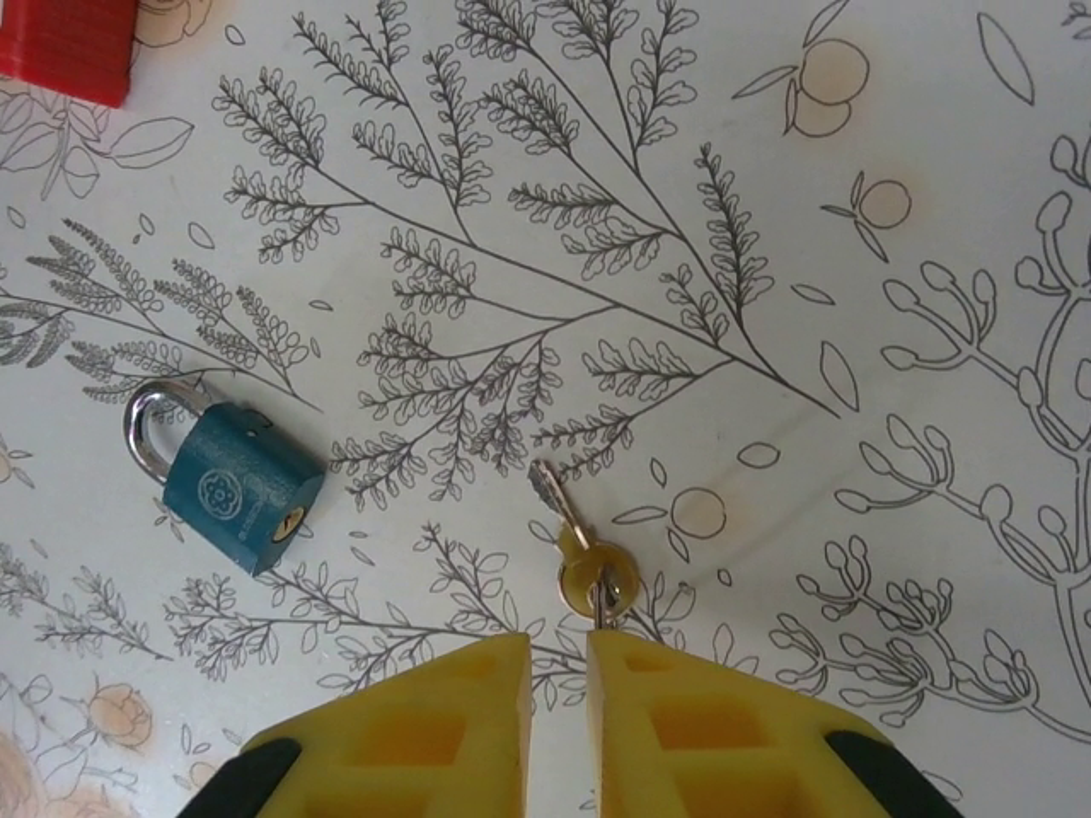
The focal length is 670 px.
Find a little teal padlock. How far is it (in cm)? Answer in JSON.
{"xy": [241, 481], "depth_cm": 12.2}
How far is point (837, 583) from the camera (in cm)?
10.7
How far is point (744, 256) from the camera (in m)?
0.10
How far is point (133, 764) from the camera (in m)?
0.16
